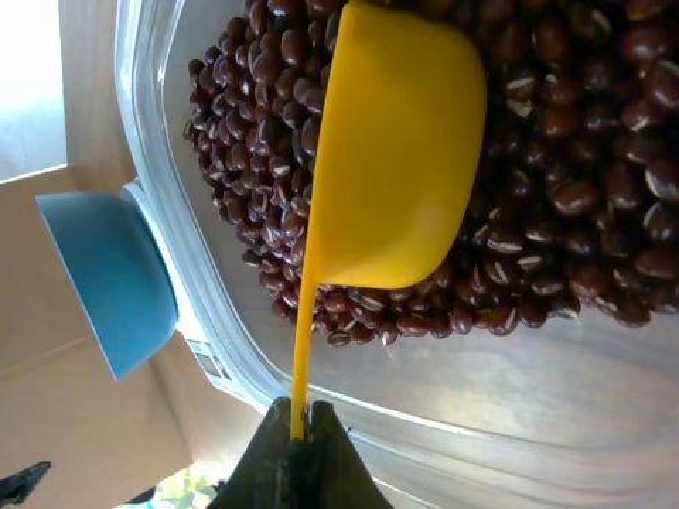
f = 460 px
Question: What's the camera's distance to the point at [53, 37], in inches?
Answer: 22.9 inches.

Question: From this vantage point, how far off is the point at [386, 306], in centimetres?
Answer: 11.4 centimetres.

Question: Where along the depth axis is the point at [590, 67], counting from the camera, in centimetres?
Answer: 7.4 centimetres.

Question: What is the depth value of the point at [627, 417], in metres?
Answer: 0.130 metres.

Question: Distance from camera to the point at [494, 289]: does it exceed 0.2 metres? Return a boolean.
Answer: False

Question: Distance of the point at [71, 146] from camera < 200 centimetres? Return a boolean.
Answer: True

